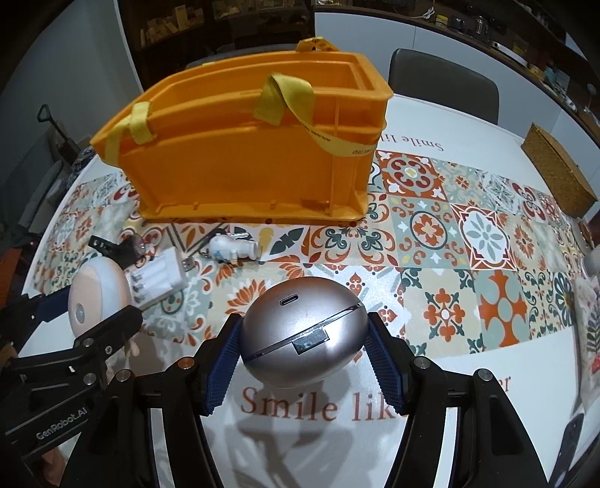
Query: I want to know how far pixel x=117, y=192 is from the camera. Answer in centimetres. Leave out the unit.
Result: 31.0
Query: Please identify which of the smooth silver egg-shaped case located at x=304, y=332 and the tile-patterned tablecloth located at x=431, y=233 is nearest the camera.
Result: smooth silver egg-shaped case
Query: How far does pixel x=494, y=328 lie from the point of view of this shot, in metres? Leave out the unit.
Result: 0.177
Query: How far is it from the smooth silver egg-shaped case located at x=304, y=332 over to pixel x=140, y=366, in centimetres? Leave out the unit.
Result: 20.1
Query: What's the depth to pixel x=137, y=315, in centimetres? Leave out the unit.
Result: 11.3
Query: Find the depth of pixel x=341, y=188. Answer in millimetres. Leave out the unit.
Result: 212
